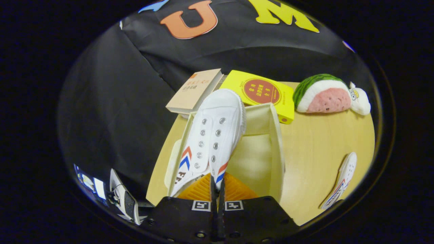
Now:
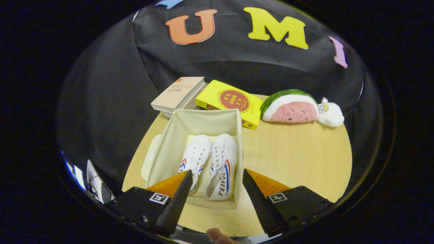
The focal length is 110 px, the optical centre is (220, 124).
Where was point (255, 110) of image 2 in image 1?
[288, 101]
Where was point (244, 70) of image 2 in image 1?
[264, 56]
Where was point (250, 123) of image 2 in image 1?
[285, 117]
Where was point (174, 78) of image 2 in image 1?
[187, 75]
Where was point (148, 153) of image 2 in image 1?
[170, 159]
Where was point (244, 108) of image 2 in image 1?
[275, 99]
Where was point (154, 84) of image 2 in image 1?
[168, 84]
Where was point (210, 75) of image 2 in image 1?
[227, 65]
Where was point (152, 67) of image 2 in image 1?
[161, 67]
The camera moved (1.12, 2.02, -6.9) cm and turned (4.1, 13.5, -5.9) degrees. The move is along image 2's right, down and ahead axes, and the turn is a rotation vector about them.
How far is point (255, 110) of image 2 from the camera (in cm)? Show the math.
In image 1: (288, 101)
Lens distortion: too large to triangulate
Estimated depth: about 42.8 cm
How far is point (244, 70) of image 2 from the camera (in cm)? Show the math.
In image 1: (264, 56)
Lens distortion: too large to triangulate
Estimated depth: about 52.9 cm
